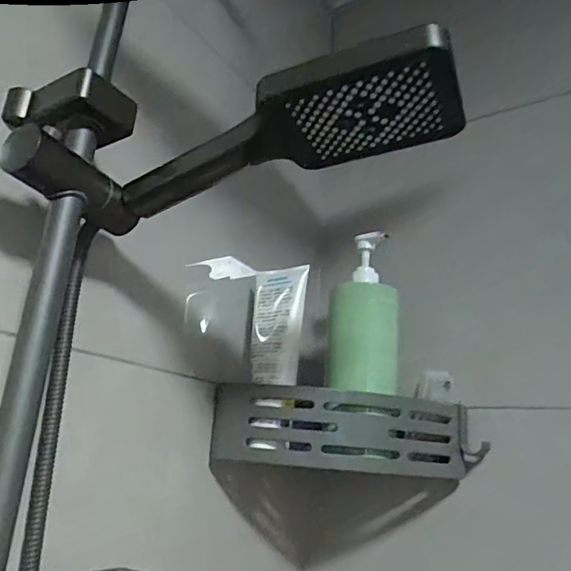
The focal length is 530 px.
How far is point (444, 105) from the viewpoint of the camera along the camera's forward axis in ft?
1.18

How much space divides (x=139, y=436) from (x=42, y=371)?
22.0 cm

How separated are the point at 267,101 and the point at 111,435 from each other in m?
0.38

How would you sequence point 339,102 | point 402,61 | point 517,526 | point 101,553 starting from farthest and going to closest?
point 517,526 > point 101,553 > point 339,102 > point 402,61

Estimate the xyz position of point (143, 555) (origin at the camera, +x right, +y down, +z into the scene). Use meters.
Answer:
(-0.144, 0.274, 0.535)

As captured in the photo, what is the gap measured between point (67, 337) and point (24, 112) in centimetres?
18.2

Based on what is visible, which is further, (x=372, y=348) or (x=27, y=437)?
(x=372, y=348)

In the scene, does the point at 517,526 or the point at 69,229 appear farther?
the point at 517,526

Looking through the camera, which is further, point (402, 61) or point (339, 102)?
point (339, 102)

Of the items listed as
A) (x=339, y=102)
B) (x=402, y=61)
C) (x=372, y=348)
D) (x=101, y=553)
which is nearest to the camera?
(x=402, y=61)

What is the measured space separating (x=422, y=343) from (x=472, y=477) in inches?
9.26

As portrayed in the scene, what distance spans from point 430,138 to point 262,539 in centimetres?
50.0

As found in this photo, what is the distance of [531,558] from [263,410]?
0.51m

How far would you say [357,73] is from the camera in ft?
1.09

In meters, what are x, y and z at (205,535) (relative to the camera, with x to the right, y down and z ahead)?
(-0.086, 0.270, 0.570)

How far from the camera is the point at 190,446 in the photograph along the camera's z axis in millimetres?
564

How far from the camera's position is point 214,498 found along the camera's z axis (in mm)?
579

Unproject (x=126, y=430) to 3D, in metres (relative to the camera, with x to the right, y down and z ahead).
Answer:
(-0.165, 0.151, 0.547)

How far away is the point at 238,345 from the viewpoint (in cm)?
64.0

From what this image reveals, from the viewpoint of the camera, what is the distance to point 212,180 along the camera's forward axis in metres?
0.41

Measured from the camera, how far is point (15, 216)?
0.42 metres

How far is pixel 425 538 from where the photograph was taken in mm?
891

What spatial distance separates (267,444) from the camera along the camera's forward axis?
0.55 m
